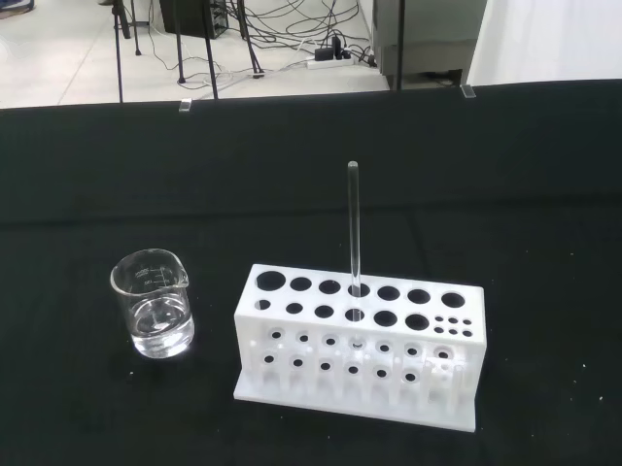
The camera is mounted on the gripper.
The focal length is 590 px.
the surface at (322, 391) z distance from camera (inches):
22.8
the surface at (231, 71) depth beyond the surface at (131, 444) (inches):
92.7
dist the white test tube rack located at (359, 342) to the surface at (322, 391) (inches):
3.1
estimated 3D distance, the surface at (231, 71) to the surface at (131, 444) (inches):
101.0
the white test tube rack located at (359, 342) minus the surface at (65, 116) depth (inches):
-19.1
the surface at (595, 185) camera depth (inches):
32.6
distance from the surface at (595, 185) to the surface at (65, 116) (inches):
33.3
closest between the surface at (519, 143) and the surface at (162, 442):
surface at (162, 442)
